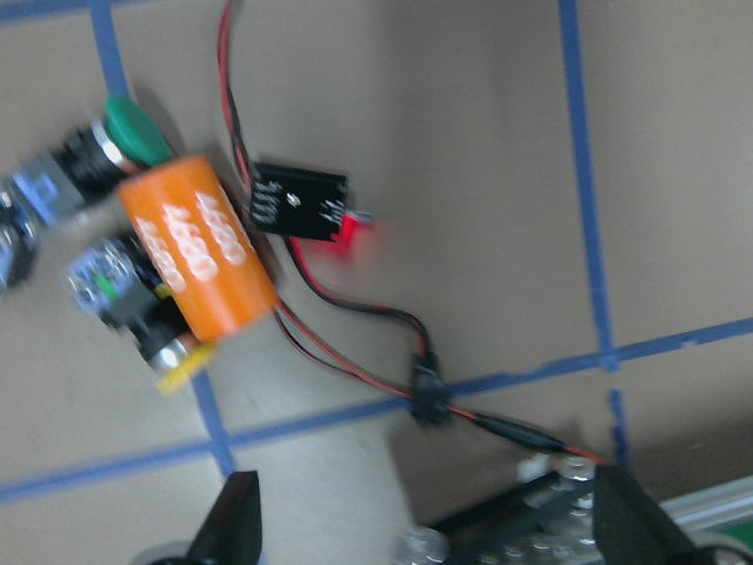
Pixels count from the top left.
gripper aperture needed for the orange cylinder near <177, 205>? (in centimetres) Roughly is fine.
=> 4 centimetres
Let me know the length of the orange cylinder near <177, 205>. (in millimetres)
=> 84 millimetres
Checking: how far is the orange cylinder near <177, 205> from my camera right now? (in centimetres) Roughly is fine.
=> 25 centimetres
